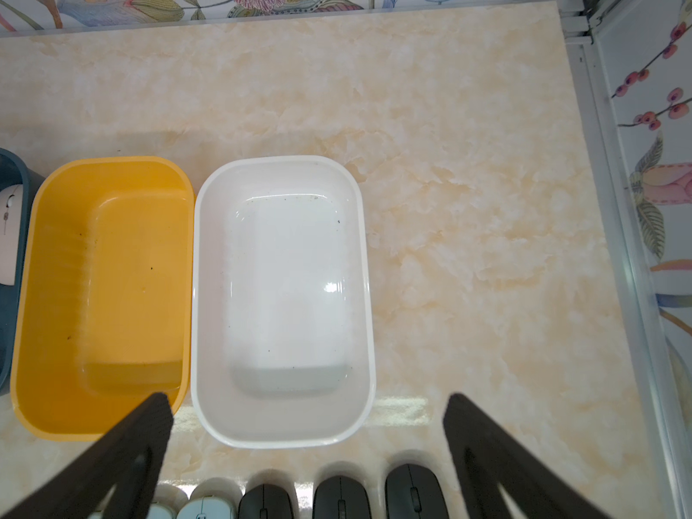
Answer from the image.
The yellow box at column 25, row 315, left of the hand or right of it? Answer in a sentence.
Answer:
The lateral correction needed for the yellow box at column 25, row 315 is to the left.
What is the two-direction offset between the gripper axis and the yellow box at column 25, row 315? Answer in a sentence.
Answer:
The in-plane displacement from the gripper axis to the yellow box at column 25, row 315 amounts to 26.5 cm left and 8.4 cm down.
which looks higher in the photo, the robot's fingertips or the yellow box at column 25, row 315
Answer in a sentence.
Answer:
In the photo, the yellow box at column 25, row 315 appears higher than the robot's fingertips.
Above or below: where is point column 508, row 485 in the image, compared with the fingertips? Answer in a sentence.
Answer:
In the image, point column 508, row 485 is below the fingertips.
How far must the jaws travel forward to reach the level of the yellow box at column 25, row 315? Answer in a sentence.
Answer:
The approach-axis offset between the TCP and the yellow box at column 25, row 315 is 15.1 cm.
